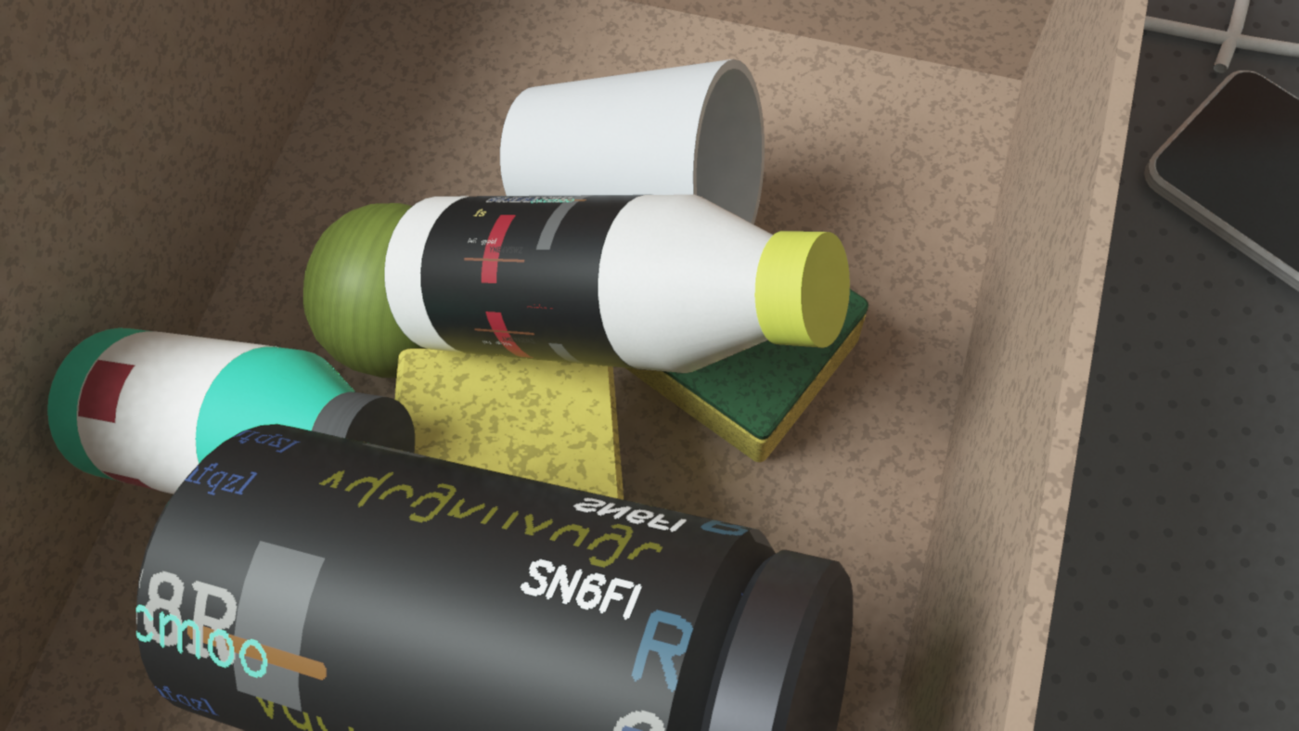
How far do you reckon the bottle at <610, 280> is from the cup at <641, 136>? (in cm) The distance from the bottle at <610, 280> to the cup at <641, 136> is 7.9 cm.
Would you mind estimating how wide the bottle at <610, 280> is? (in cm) A gripper closing on the bottle at <610, 280> needs an opening of about 4.8 cm.
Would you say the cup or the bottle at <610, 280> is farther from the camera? Out of the cup and the bottle at <610, 280>, the one further from the camera is the cup.
